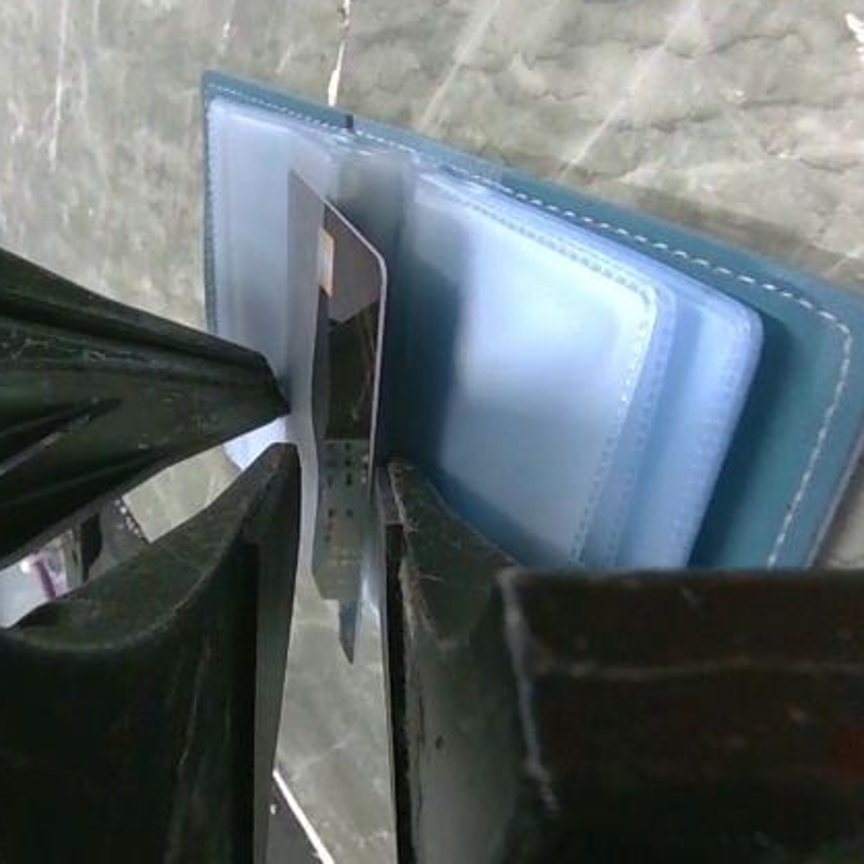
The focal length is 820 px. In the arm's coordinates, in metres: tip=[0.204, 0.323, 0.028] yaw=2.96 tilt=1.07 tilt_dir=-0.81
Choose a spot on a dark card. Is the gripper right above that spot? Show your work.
Dark card: at (350, 368)
Where the gripper would land: (352, 453)
Gap right in the image ≈ 0.006 m
Gap up in the image ≈ 0.018 m
Image right, in the arm's axes = (cos(yaw), sin(yaw)) = (cos(2.96), sin(2.96)) = (-0.984, 0.181)
Image up, in the arm's axes = (-sin(yaw), cos(yaw)) = (-0.181, -0.984)
Move = gap right * image right + gap up * image up = 0.006 * (-0.984, 0.181) + 0.018 * (-0.181, -0.984) = (-0.009, -0.017) m
New position = tip + move = (0.204, 0.323) + (-0.009, -0.017) = (0.195, 0.306) m
Distance to move = sqrt((-0.009)^2 + (-0.017)^2) = 0.019 m
Lined up (within 0.02 m)? 0.019 < 0.02, so yes
